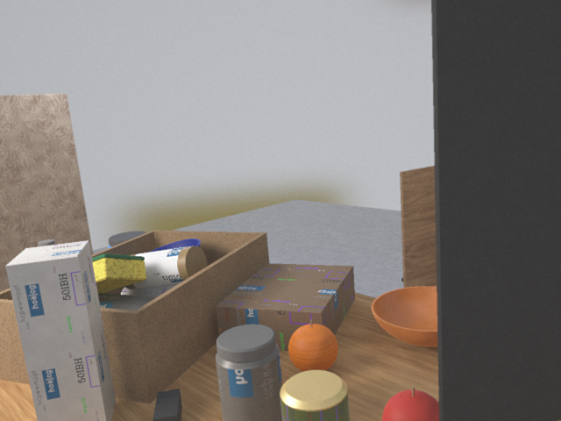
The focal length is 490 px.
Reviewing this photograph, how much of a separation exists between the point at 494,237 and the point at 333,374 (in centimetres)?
16.8

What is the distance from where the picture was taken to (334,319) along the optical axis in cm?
75.4

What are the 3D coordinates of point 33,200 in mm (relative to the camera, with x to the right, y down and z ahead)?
(-1211, -50, 2508)

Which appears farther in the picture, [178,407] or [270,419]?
[178,407]

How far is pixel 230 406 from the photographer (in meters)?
0.525

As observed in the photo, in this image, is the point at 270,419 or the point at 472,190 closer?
the point at 472,190

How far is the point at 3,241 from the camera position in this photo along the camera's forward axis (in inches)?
95.94

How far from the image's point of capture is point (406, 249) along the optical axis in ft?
6.981

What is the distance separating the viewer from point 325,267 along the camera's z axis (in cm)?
87.9

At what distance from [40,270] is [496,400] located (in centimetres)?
44.9

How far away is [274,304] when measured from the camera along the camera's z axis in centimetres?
73.4

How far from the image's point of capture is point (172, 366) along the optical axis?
0.667m

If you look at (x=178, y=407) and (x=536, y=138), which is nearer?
(x=536, y=138)

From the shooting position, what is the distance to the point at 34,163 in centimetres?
249.5

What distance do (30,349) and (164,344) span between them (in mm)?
162

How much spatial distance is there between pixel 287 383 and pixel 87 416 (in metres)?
0.295

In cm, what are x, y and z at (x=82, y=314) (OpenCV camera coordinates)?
(-21.1, 11.1, 54.2)

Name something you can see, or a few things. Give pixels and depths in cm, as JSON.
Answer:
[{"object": "box", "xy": [62, 332], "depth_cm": 54.2}, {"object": "block", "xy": [168, 406], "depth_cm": 57.1}, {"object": "jar", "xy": [249, 374], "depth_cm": 51.1}]
